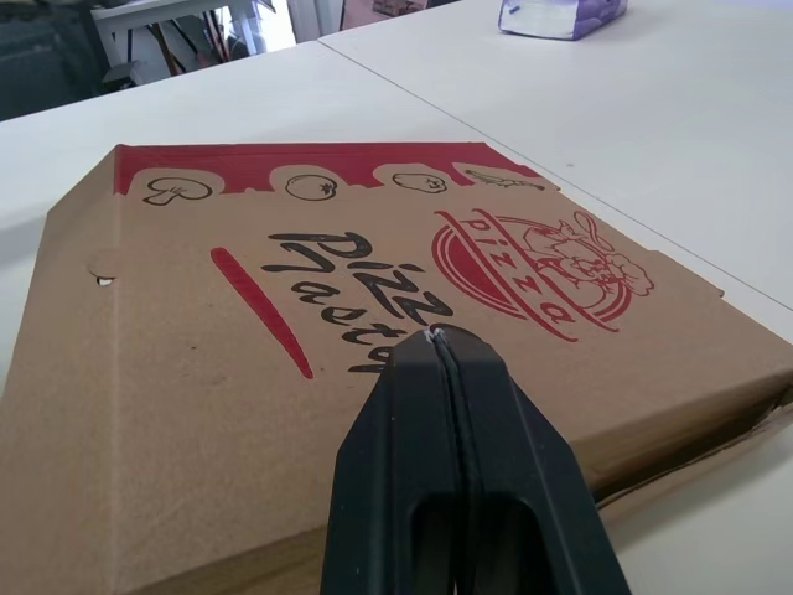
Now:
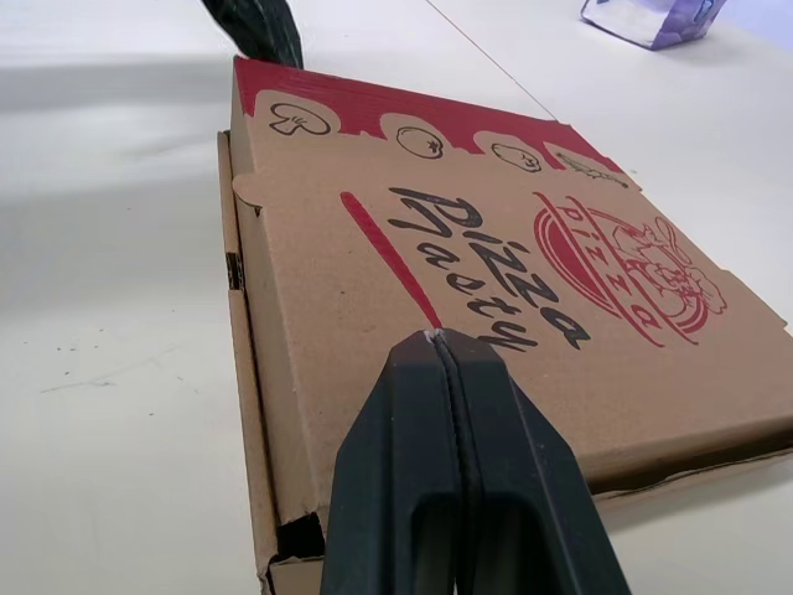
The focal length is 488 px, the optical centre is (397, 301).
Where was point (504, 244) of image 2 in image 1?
[395, 268]
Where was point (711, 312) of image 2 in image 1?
[636, 295]
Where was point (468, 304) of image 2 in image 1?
[344, 335]
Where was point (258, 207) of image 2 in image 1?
[109, 278]
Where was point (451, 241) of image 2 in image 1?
[333, 275]
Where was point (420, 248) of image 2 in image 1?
[295, 288]
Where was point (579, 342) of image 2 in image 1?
hidden
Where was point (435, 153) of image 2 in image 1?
[327, 194]
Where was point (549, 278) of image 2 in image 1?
[444, 293]
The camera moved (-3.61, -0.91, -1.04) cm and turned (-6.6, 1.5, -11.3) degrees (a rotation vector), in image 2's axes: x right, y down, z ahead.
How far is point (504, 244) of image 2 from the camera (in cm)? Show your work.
Match in image 1: (395, 268)
Lens distortion: small
Corrected for the turn = (395, 268) rotated by (6.6, -1.5, 11.3) degrees = (394, 210)
Parallax in x = 394 - 504 = -110 px
Pixels from centre = 394 - 397 = -3 px
Depth = (focal length * move right - pixels from centre * move ahead) / parallax = (488 * (-3.61) - (-3) * (-1.04)) / (-110) = (-1761.68 - 3.12) / (-110) = -1764.8 / (-110) = 16.0 cm
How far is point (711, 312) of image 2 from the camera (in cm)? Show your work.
Match in image 1: (636, 295)
Lens distortion: small
Corrected for the turn = (636, 295) rotated by (6.6, -1.5, 11.3) degrees = (623, 285)
Parallax in x = 623 - 711 = -88 px
Pixels from centre = 623 - 397 = 226 px
Depth = (focal length * move right - pixels from centre * move ahead) / parallax = (488 * (-3.61) - 226 * (-1.04)) / (-88) = (-1761.68 - (-235.04)) / (-88) = -1526.64 / (-88) = 17.3 cm
